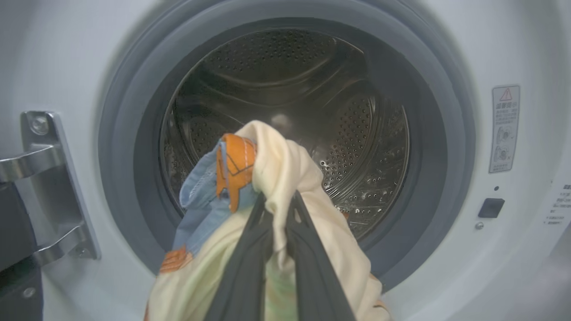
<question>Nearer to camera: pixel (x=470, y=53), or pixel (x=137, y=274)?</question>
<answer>pixel (x=470, y=53)</answer>
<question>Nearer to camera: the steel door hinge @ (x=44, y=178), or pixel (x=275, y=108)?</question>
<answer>steel door hinge @ (x=44, y=178)</answer>
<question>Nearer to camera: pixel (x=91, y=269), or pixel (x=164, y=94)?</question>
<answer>pixel (x=164, y=94)</answer>
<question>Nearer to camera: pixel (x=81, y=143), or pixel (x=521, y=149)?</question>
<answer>pixel (x=81, y=143)</answer>
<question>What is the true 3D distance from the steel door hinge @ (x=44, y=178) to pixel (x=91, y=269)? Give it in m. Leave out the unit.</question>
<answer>0.107</answer>
